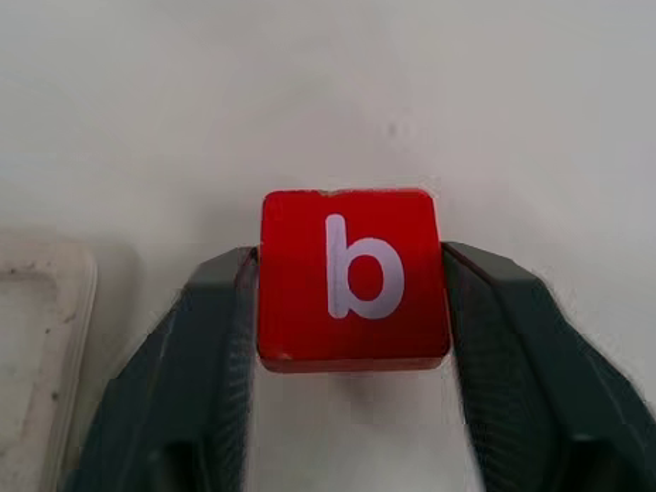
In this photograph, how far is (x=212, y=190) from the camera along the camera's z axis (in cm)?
13.0

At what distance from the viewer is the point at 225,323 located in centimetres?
7.1

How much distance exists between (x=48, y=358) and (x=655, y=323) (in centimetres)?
12.4

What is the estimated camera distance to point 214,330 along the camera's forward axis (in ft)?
0.229

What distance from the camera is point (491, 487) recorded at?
76mm

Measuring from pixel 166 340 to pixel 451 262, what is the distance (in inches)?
1.96

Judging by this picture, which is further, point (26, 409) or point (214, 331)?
point (26, 409)

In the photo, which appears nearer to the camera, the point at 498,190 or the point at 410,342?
the point at 410,342

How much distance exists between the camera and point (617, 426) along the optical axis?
62 millimetres

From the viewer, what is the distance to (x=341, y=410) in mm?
107

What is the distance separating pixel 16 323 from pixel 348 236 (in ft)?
0.239

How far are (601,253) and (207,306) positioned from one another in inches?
3.48

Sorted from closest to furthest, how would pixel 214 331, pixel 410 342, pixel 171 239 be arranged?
pixel 214 331 < pixel 410 342 < pixel 171 239

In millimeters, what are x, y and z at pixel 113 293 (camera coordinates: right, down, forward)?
(-46, 10, 119)

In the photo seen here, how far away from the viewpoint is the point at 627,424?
0.204 ft

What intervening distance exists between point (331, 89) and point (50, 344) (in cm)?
8.8

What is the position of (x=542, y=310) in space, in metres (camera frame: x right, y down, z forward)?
(0.028, 0.008, 0.073)

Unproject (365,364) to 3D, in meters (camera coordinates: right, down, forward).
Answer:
(0.006, 0.020, 0.096)

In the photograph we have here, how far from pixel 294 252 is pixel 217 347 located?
37 millimetres

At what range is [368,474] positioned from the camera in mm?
100

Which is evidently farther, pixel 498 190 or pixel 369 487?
pixel 498 190

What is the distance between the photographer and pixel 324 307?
0.097 m

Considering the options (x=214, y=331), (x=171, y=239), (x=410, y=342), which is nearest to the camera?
(x=214, y=331)
